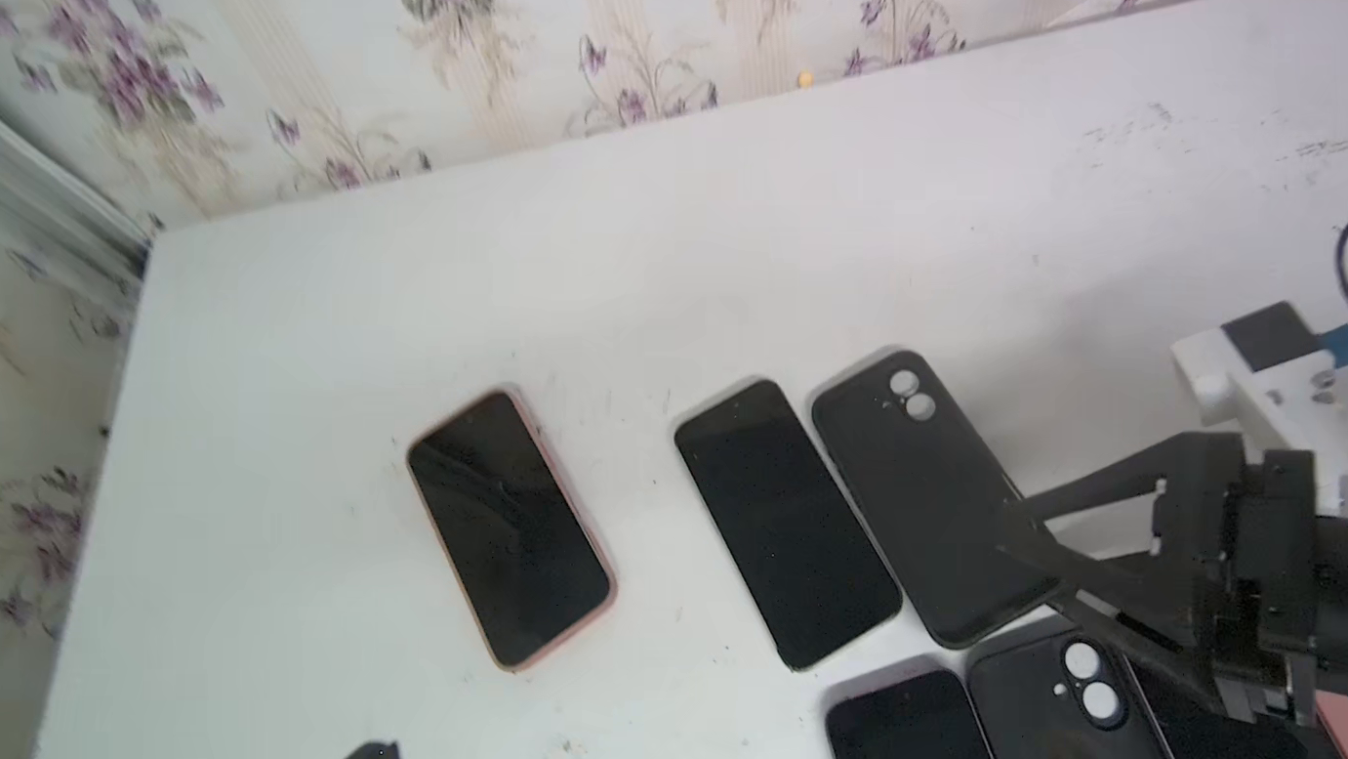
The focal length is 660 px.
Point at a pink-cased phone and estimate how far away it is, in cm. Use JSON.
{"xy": [510, 526], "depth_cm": 37.6}
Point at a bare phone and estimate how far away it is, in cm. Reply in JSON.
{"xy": [784, 526], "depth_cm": 36.2}
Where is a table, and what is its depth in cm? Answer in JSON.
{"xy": [286, 355], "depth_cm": 45.3}
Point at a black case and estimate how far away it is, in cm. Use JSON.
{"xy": [916, 496], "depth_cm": 36.5}
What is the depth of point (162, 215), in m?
0.522
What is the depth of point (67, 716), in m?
0.365
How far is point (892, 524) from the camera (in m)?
0.359
